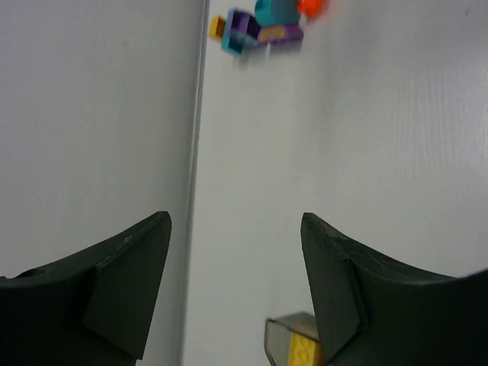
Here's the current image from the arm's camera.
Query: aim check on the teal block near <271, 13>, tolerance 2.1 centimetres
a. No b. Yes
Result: a
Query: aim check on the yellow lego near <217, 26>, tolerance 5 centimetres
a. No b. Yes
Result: a
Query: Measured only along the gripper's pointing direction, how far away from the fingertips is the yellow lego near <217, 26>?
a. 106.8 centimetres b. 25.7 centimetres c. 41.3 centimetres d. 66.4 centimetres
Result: c
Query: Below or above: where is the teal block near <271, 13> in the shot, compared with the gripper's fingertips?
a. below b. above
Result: b
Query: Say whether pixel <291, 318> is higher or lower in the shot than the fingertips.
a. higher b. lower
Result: b
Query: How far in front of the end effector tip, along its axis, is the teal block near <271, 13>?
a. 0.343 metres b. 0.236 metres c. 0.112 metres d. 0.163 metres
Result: a
